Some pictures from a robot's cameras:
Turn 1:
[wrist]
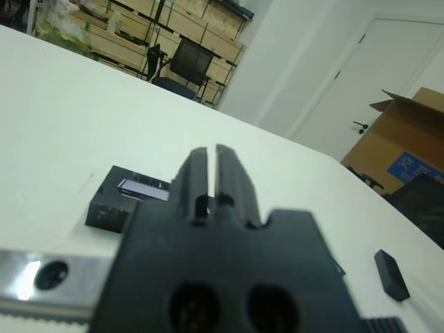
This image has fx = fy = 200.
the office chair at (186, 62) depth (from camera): 7.6ft
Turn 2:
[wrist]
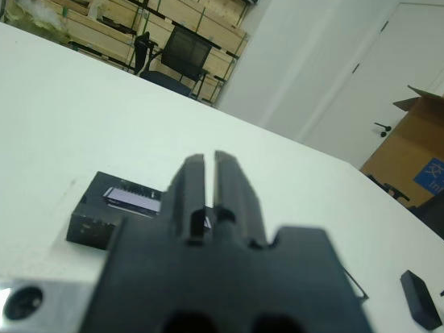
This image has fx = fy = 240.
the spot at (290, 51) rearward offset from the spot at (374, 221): 7.2ft
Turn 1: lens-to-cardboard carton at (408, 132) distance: 5.5ft
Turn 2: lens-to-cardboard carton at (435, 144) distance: 5.8ft
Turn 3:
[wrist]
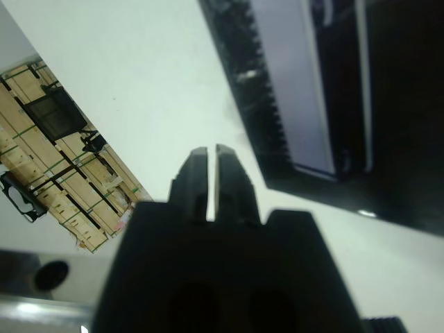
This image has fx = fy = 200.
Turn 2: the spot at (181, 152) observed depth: 1.1ft
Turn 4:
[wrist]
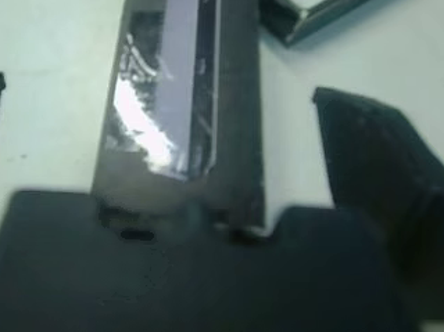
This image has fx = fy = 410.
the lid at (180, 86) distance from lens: 0.5ft
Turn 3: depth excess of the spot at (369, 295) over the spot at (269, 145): 0.2ft
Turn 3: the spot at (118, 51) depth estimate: 0.5ft
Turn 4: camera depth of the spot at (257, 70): 0.5ft
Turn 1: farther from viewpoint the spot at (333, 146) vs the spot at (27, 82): The spot at (333, 146)
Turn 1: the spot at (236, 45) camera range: 8.3ft
